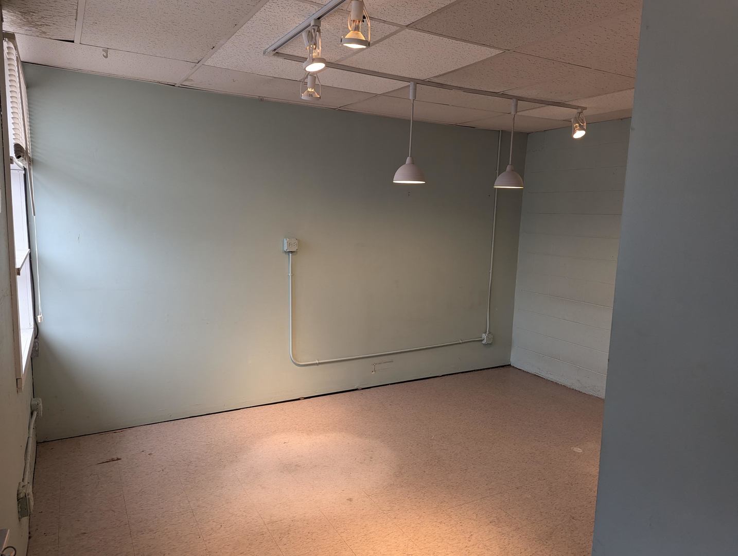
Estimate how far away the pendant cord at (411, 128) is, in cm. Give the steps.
Edge pixels: (412, 99), (409, 157)
Real size ≈ 36.6 cm
Apparent size = √((412 − 409)² + (157 − 99)²) = 58 px
Focal length ≈ 510 px
Depth = focal length × real size / apparent size = 510 × 36.6 / 58 = 321.8 cm
